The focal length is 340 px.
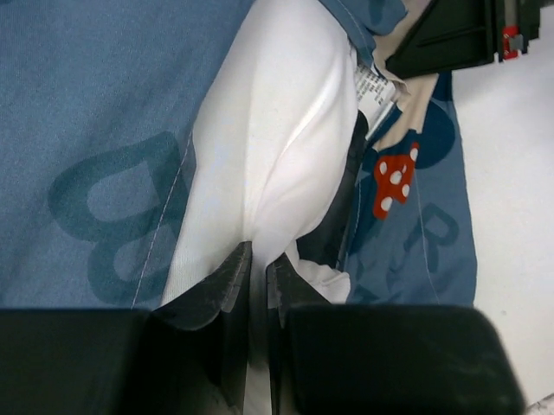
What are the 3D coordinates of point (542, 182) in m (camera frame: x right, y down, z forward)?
(0.268, -0.030, 0.333)

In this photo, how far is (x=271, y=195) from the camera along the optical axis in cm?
15.9

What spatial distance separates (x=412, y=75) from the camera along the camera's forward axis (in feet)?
0.865

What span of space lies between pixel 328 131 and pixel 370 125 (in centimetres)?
11.6

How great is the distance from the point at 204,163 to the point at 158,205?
111 millimetres

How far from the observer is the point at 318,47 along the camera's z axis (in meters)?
0.185

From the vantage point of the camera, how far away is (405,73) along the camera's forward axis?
0.265 metres

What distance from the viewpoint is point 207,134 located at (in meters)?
0.162

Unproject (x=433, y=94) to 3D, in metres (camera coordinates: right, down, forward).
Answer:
(0.153, -0.114, 0.321)

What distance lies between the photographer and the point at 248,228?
0.155m

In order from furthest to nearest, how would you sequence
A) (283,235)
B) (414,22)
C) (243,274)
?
1. (414,22)
2. (283,235)
3. (243,274)

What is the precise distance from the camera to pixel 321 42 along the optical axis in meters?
0.187

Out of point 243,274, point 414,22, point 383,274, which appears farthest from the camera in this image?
point 383,274

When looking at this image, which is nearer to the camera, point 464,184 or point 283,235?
point 283,235

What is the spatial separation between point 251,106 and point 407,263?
0.758ft

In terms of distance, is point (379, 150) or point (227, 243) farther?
point (379, 150)

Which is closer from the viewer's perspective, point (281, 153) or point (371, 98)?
point (281, 153)

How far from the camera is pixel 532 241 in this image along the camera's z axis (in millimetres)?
332

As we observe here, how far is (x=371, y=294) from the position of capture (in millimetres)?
313

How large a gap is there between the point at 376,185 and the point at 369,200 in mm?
14

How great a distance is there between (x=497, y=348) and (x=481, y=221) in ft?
1.148

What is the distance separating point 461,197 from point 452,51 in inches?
5.75

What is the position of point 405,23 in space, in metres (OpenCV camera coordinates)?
(0.098, -0.141, 0.248)
